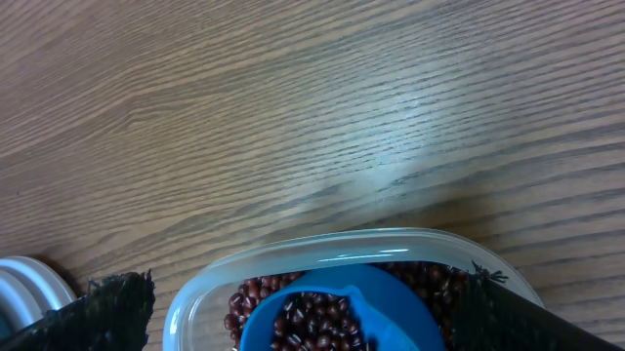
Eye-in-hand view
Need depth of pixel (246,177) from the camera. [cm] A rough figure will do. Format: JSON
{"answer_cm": 22}
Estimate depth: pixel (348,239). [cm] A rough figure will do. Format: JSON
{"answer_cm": 12}
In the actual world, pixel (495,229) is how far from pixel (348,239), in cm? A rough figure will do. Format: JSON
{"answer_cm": 10}
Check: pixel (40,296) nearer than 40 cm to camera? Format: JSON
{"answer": true}
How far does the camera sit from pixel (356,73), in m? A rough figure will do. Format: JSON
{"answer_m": 0.19}
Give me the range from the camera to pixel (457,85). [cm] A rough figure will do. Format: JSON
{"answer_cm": 17}
